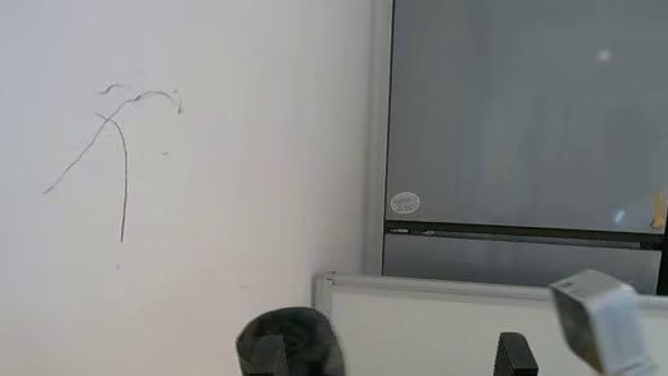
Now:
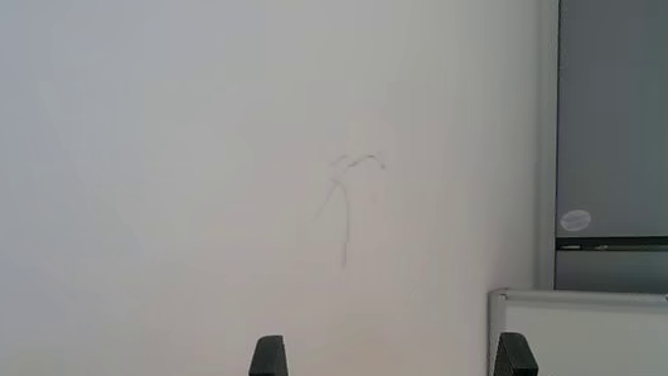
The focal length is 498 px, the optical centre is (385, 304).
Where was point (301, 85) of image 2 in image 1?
out of view
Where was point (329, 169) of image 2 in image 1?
[95, 99]
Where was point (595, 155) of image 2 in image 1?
[424, 138]
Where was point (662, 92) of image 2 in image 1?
[487, 82]
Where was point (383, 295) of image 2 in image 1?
[181, 277]
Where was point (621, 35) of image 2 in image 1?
[453, 18]
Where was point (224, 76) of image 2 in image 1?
out of view
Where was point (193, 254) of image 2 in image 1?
out of view
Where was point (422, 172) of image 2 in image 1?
[236, 127]
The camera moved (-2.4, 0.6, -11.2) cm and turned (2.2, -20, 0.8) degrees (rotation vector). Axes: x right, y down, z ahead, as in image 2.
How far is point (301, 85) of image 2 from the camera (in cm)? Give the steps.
Same point in image 1: out of view, so can't triangulate
Depth ≈ 55.2 cm
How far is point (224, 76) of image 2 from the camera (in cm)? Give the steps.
Same point in image 1: out of view, so can't triangulate
Depth ≈ 46.2 cm
